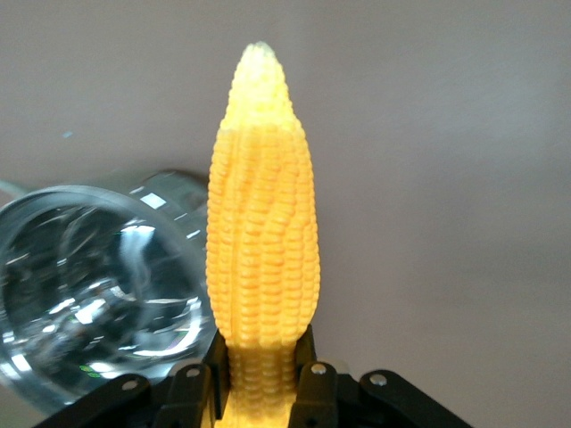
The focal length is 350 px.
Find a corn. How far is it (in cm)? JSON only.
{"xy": [262, 251], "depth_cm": 13.1}
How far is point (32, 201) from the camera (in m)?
0.275
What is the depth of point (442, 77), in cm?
33.9
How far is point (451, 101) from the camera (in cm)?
34.3
